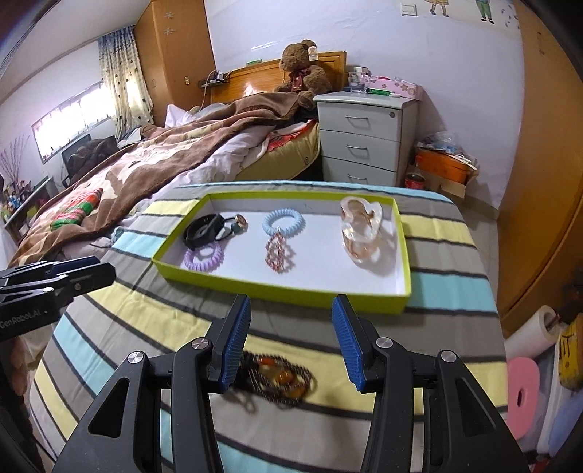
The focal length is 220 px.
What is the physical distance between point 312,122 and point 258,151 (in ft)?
1.205

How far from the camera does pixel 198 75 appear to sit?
5.296 ft

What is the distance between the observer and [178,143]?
3.614 ft

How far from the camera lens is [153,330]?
0.657 feet

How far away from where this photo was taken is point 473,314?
6.41 inches

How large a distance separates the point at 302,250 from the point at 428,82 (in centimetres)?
127.3

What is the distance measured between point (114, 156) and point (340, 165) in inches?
69.76

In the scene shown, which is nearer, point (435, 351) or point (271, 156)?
point (435, 351)

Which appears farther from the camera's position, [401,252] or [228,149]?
[228,149]

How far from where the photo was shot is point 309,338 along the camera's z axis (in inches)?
7.22

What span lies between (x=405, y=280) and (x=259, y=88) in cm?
186.2

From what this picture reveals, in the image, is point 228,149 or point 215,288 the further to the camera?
point 228,149

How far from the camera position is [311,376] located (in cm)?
15.7

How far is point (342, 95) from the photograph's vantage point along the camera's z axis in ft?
2.706

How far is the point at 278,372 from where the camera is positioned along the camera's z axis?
6.03 inches

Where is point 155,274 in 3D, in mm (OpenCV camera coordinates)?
(-180, 40, 260)

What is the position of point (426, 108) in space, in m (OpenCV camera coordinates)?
(0.753, -0.752, 0.901)

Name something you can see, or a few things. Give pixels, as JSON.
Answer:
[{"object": "dark beaded bracelet", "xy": [278, 378]}]
